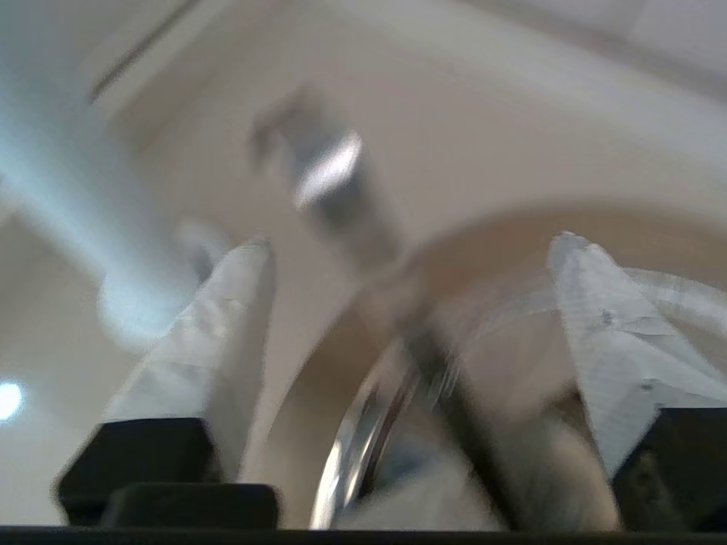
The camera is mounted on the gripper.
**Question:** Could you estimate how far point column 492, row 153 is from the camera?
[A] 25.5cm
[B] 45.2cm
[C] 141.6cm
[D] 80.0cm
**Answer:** A

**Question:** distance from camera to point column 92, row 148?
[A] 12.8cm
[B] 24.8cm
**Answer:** A

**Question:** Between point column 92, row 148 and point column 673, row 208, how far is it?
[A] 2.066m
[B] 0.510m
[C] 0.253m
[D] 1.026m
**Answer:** C

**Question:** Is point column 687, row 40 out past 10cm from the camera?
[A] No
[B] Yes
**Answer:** B

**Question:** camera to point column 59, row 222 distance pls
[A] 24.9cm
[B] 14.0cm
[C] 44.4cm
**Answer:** B

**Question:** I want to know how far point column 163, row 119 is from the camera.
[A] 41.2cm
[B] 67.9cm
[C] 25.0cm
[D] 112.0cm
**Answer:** C

